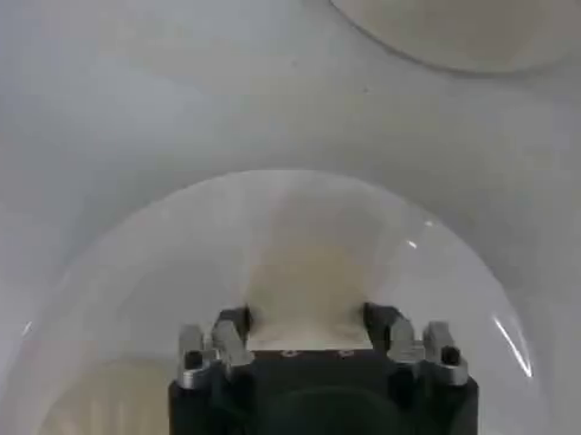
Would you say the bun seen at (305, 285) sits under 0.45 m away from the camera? yep
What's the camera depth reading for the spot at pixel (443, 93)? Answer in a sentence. The z-distance from the camera to the spot at pixel (443, 93) is 0.269 m.
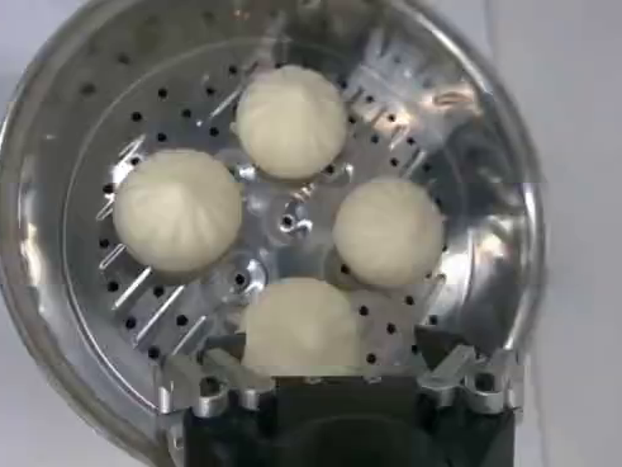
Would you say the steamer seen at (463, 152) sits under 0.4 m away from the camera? yep
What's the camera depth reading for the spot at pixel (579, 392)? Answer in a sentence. The z-distance from the camera to the spot at pixel (579, 392) is 0.433 m.
